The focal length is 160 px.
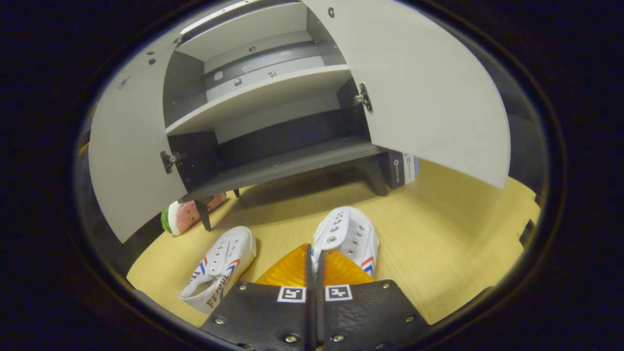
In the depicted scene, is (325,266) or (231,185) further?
(231,185)

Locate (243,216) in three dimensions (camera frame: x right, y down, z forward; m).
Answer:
(-0.201, 0.120, 0.409)

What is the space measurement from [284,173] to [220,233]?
0.873 feet

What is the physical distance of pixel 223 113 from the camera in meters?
0.318

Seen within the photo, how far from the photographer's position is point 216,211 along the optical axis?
0.487 meters

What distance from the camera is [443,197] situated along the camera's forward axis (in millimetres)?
246

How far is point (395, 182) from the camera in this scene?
0.333m

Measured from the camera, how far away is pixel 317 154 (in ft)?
1.133

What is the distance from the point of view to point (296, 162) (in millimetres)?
323

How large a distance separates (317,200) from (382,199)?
161 mm

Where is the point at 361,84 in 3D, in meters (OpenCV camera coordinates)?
(0.085, -0.187, 0.214)

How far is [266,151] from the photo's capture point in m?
0.530

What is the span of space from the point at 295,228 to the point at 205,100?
2.084ft

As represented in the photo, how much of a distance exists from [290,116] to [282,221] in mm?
378

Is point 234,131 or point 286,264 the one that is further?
point 234,131

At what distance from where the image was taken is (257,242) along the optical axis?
11.50 inches

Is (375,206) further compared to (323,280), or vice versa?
(375,206)

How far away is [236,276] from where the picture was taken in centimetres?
17.1

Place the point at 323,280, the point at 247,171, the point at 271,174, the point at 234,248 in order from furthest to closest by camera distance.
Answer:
the point at 247,171 → the point at 271,174 → the point at 234,248 → the point at 323,280

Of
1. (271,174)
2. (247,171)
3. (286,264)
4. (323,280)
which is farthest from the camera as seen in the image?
(247,171)

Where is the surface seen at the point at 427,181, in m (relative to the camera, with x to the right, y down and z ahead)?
(0.291, 0.006, 0.319)

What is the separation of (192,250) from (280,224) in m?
0.275

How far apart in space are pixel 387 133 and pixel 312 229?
23.8 centimetres
